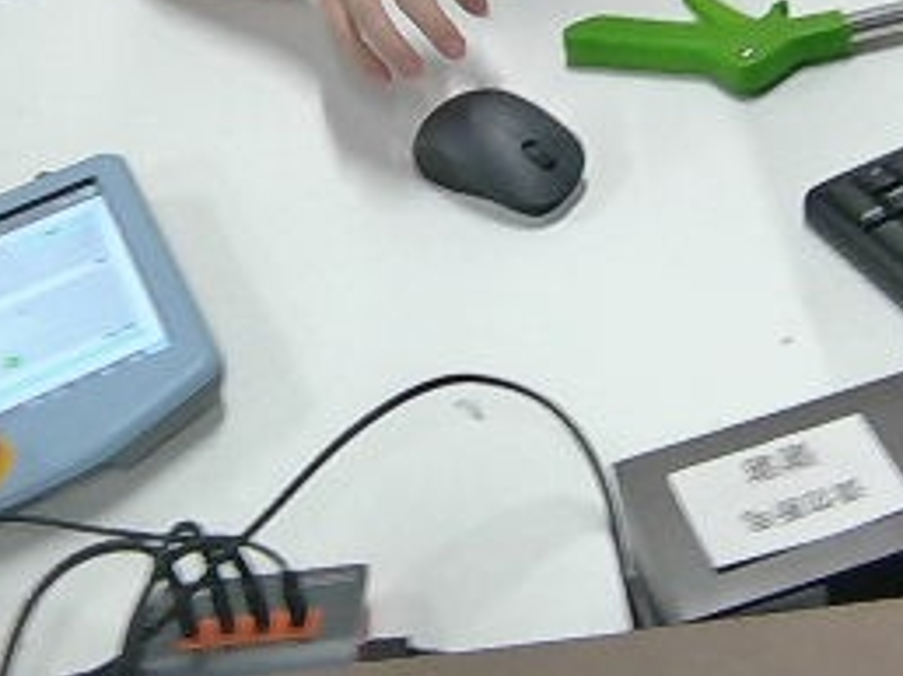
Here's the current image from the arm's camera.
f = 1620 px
Judging from the image, the white label is about 7.9 cm long.
